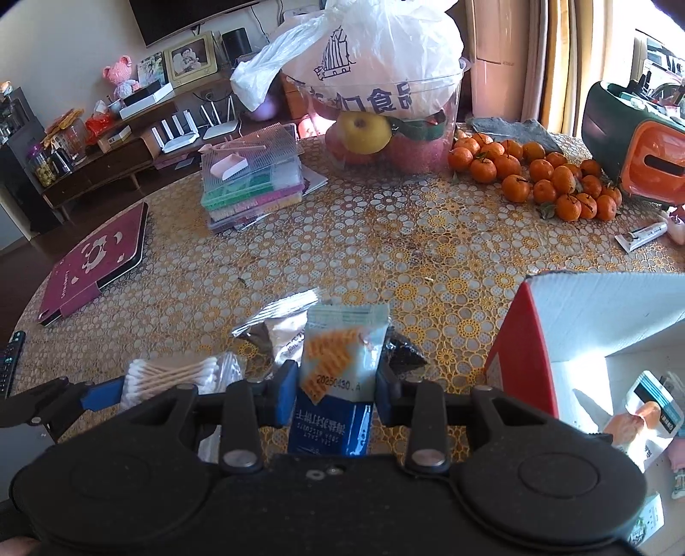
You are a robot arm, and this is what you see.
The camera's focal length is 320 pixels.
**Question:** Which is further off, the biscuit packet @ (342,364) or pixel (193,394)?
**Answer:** It's the biscuit packet @ (342,364).

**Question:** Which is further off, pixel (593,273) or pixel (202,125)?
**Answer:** It's pixel (202,125).

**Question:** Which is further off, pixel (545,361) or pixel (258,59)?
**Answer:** It's pixel (258,59).

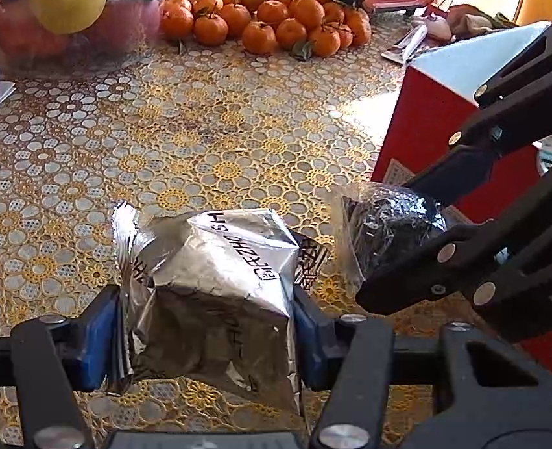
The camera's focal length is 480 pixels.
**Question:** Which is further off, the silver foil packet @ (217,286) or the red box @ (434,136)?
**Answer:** It's the red box.

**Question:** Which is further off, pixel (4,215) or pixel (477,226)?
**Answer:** It's pixel (4,215).

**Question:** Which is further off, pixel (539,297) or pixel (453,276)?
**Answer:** It's pixel (453,276).

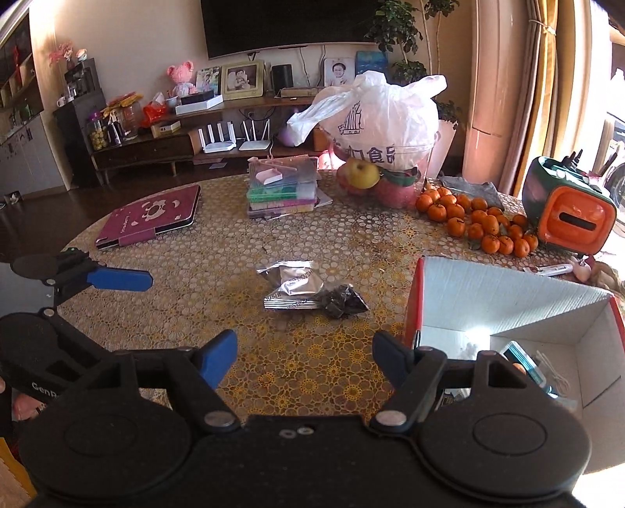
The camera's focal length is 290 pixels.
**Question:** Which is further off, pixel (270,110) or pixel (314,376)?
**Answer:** It's pixel (270,110).

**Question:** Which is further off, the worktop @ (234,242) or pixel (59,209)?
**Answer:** It's pixel (59,209).

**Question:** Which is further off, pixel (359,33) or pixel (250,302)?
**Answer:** It's pixel (359,33).

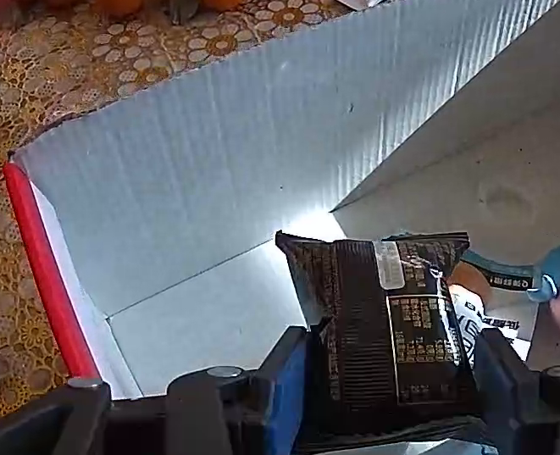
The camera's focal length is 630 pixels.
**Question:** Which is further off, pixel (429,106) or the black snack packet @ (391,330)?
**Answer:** It's pixel (429,106).

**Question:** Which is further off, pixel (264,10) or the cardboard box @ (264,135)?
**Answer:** It's pixel (264,10).

